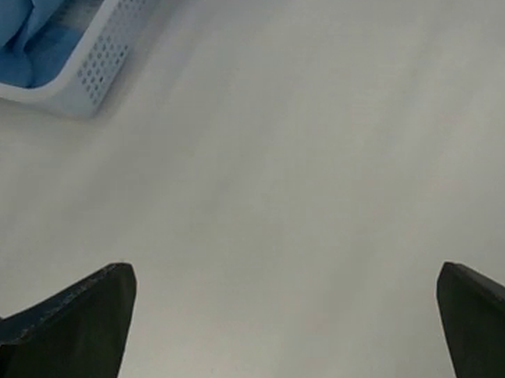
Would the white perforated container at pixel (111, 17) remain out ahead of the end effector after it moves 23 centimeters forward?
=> yes
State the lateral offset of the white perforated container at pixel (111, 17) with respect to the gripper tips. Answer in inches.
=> 6.4 inches to the left
